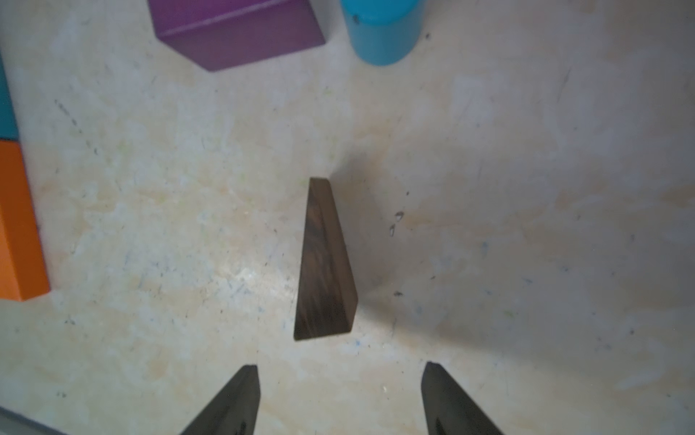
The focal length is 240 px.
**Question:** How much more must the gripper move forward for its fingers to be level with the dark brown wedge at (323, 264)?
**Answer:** roughly 1.7cm

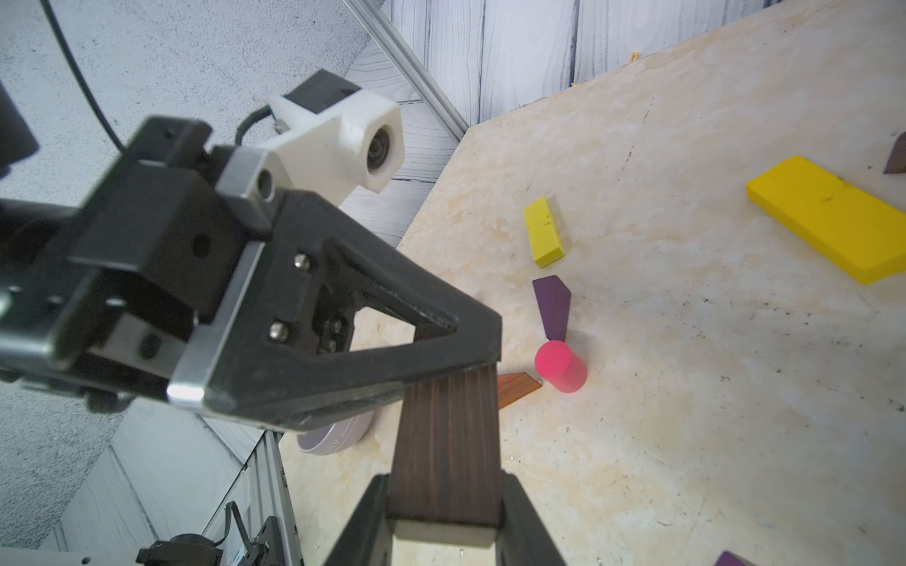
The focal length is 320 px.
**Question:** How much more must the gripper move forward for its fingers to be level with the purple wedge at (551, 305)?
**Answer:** roughly 17.8cm

